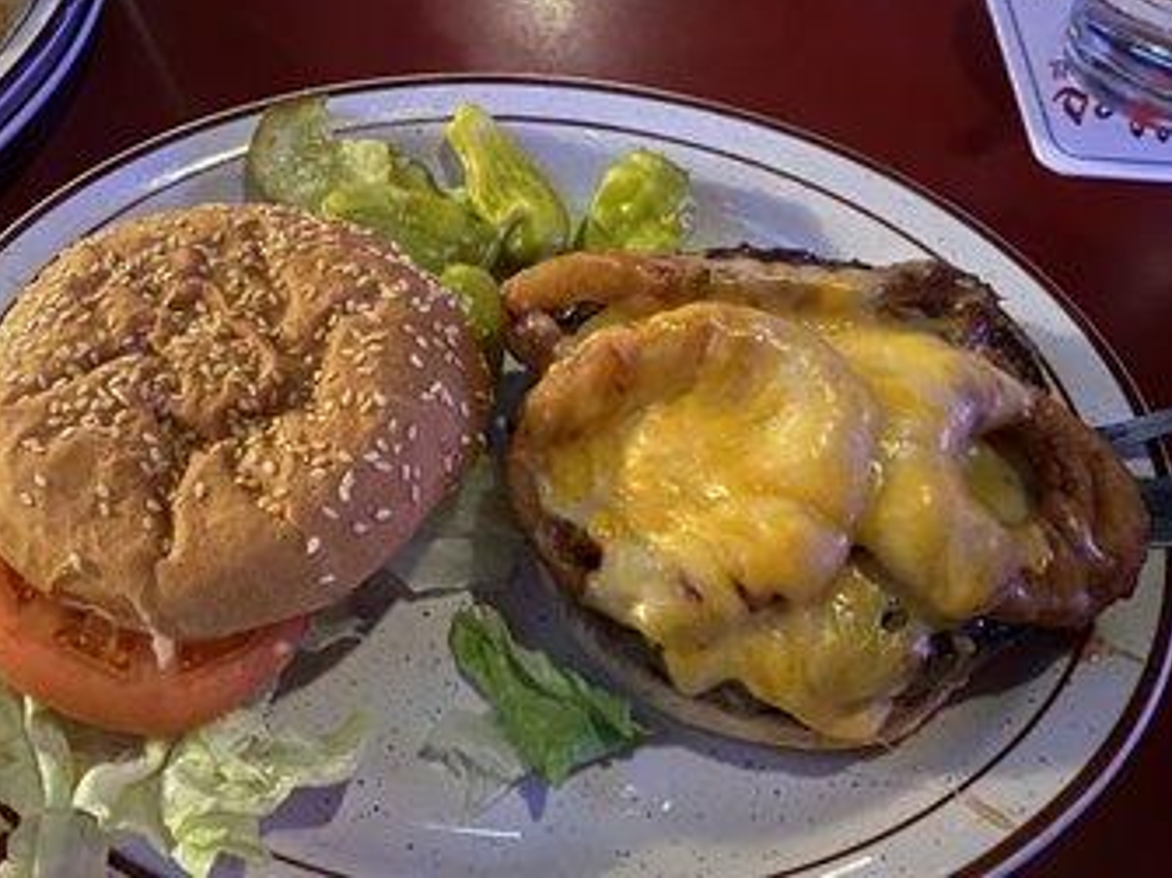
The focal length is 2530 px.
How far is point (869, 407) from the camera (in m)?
0.59
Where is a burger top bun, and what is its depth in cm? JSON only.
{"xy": [218, 414], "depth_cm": 60.5}
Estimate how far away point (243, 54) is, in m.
0.79
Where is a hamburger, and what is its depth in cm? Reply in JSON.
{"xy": [806, 484], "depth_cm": 57.7}
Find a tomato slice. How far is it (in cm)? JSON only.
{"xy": [113, 659], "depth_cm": 58.6}
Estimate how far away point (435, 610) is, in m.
0.63
